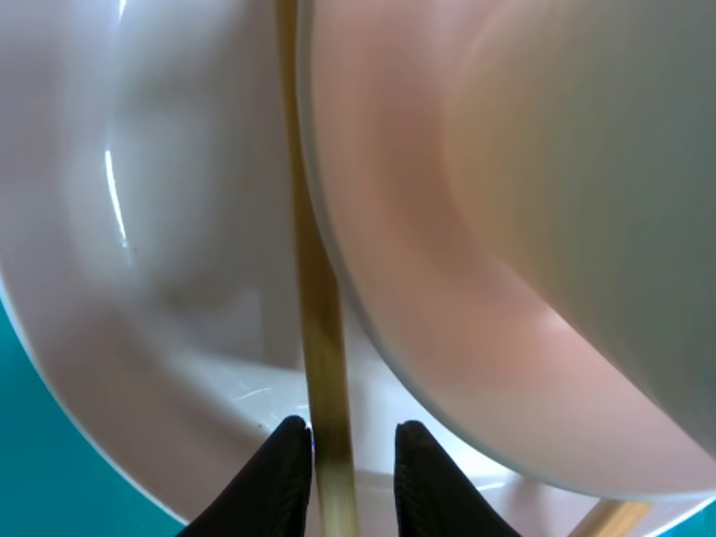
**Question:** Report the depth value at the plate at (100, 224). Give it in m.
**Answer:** 0.092 m, roughly.

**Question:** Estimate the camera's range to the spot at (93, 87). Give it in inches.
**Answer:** Looks like 3.3 in.

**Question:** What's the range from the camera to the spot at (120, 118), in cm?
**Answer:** Its depth is about 8.8 cm.

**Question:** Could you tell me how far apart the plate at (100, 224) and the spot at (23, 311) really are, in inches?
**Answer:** About 0.8 in, straight-line.

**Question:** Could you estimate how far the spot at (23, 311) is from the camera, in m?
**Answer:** Estimated at 0.082 m.

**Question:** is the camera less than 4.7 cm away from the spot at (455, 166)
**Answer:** no

